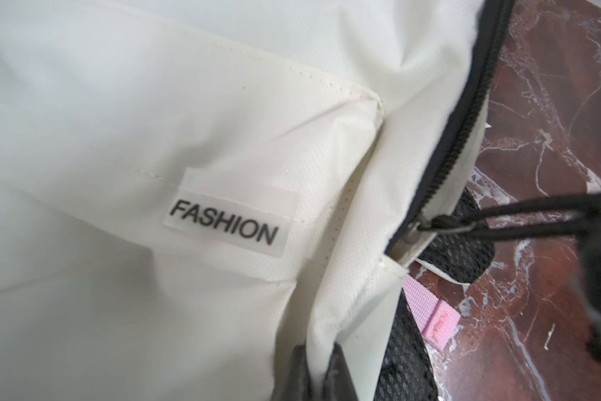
<question>Forward distance along the gripper's axis, fingertips to the zipper (mm)? A rough figure will do.</question>
<answer>36 mm</answer>
<question>Tell me the sideways offset of the zipper relative to the end effector. Give it in mm. A rough figure will do.</question>
<answer>Right: 56 mm</answer>
<question>Which way in the onboard image, up or down, gets the tool pointing at the zipper?</question>
<answer>Up</answer>
